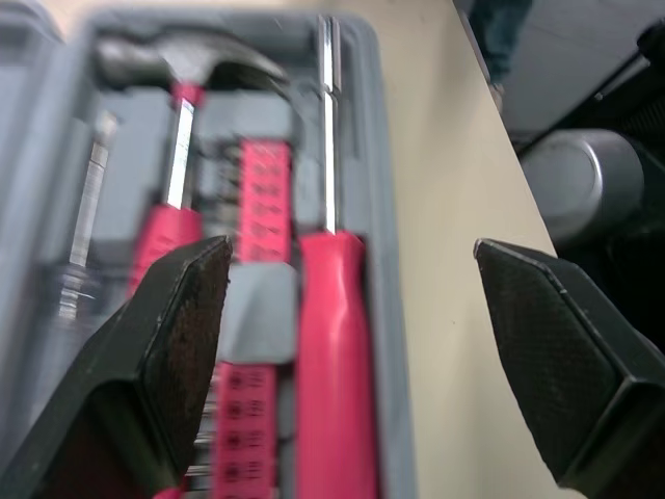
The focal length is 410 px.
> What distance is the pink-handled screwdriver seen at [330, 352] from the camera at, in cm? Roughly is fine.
12 centimetres.
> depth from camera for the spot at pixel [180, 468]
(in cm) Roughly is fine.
7 centimetres.
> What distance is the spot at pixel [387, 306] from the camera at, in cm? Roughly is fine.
13 centimetres.
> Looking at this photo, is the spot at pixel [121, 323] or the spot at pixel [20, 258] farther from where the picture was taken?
The spot at pixel [20, 258].
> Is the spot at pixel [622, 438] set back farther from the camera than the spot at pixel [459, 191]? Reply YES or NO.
NO.
